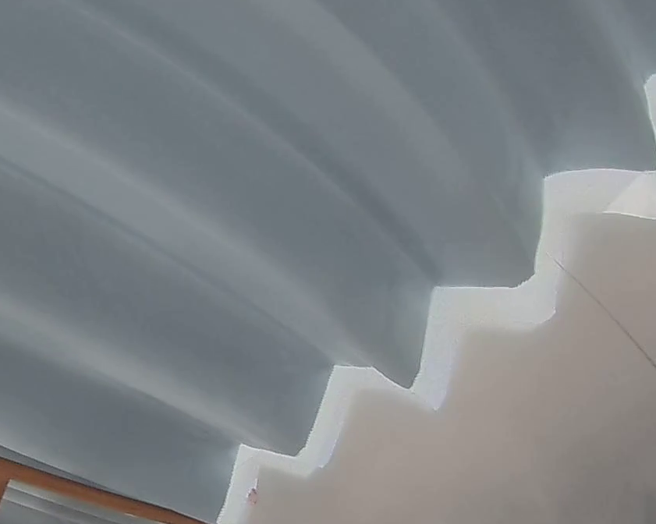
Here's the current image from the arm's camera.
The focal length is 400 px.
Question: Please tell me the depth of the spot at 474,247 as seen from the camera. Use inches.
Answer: approximately 19.2 in

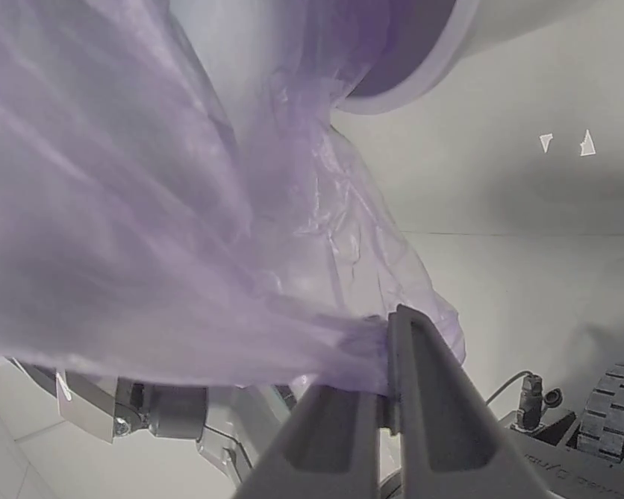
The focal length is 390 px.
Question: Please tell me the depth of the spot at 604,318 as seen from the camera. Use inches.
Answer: approximately 15.1 in

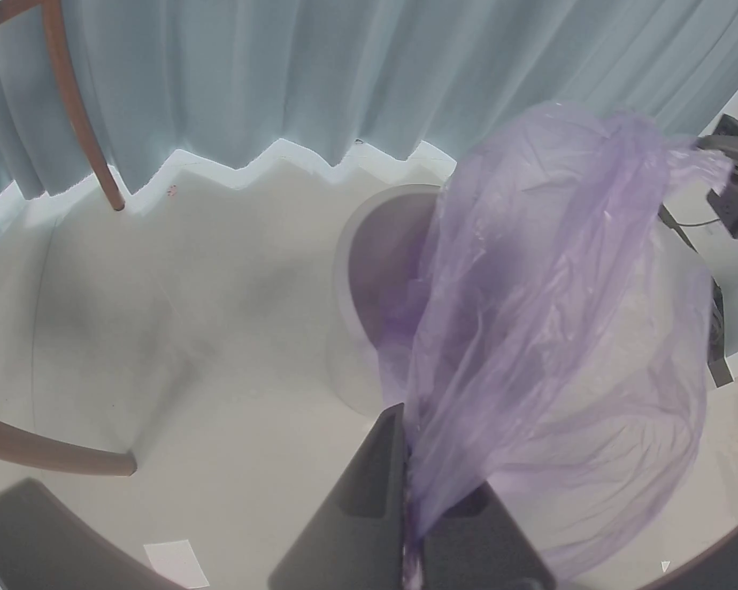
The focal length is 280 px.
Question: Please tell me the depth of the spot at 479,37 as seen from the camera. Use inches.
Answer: approximately 15.9 in

